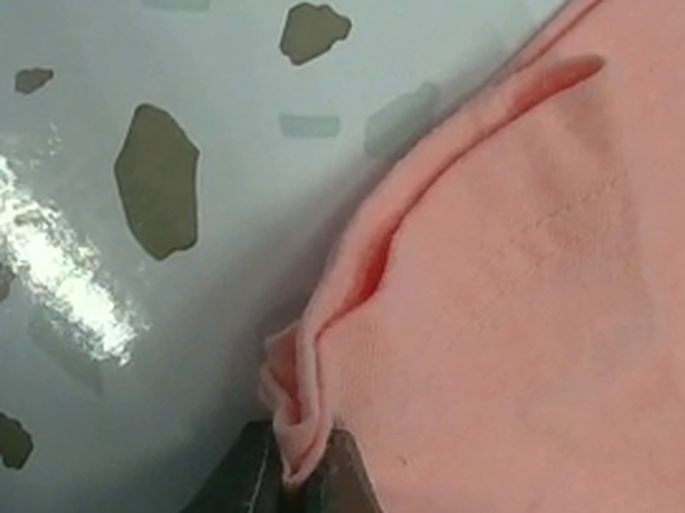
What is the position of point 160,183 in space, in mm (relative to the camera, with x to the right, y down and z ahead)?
(-25, -10, 138)

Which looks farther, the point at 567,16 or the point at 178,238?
the point at 567,16

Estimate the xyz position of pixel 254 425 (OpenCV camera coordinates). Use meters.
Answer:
(-0.013, 0.024, 0.142)

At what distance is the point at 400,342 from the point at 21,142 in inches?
2.64

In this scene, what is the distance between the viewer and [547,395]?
17.9 centimetres

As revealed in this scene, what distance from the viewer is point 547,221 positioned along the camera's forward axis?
0.568ft

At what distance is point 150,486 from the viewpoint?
0.142 metres

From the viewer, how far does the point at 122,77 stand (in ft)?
0.439

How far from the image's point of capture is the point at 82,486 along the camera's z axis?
0.136 metres

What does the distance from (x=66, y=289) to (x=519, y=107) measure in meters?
0.081

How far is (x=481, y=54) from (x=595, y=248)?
0.042m

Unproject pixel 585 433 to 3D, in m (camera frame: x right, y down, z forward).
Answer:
(0.046, 0.033, 0.185)

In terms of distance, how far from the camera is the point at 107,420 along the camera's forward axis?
0.450 feet

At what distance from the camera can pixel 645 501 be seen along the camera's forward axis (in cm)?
19.6

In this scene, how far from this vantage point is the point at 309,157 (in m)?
0.150

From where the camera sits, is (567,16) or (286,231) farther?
(567,16)

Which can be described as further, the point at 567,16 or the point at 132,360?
the point at 567,16

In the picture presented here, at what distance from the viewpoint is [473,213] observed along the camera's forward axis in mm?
165

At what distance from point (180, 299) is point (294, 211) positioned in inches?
0.87

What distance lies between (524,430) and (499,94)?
6.0cm

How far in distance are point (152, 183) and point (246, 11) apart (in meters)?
0.028
